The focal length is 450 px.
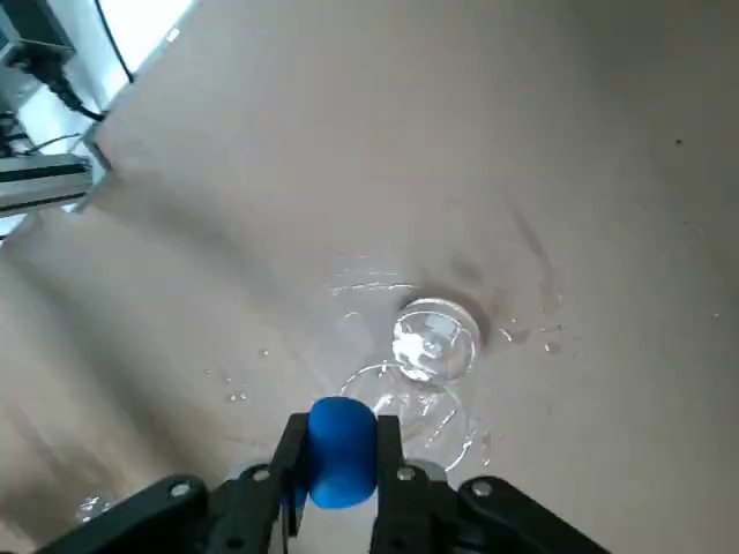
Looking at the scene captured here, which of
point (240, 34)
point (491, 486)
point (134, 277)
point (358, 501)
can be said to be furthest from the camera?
point (134, 277)

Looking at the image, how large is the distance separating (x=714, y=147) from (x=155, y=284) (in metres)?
0.509

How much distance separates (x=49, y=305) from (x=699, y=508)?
0.721 m

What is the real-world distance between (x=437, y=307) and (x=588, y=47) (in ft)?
0.724

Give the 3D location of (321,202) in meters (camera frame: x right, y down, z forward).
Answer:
(-0.043, -0.067, 0.393)

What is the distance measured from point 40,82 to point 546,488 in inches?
24.84

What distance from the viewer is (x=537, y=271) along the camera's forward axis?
0.355 meters

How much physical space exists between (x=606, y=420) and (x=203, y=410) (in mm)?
427

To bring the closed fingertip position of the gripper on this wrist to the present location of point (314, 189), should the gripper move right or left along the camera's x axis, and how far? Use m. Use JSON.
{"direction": "left", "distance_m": 0.041}

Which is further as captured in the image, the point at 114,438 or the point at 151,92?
the point at 114,438

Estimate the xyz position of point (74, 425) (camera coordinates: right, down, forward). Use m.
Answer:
(-0.414, 0.205, 0.619)

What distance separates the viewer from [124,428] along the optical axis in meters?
0.587

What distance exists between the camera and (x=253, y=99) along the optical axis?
0.381 metres

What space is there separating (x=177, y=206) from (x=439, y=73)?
0.279 m

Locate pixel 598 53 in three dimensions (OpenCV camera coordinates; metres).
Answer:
(0.152, -0.150, 0.295)

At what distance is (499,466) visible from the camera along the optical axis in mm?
427

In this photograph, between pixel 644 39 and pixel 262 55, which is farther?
pixel 262 55

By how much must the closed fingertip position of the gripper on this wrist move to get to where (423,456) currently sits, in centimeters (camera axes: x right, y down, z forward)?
(6.1, 12.5, 29.5)

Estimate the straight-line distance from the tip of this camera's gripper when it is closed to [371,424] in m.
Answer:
0.021

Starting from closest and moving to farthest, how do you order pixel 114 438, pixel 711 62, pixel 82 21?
pixel 711 62
pixel 82 21
pixel 114 438

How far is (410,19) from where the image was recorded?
324 millimetres

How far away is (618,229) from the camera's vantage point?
1.072 ft

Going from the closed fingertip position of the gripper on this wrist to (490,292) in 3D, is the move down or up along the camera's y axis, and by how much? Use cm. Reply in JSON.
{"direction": "up", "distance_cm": 4.3}

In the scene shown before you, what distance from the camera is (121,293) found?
0.507 m

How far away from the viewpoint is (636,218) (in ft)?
1.052

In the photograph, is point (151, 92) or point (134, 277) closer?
point (151, 92)

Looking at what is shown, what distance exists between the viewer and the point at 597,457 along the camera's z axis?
39.2cm
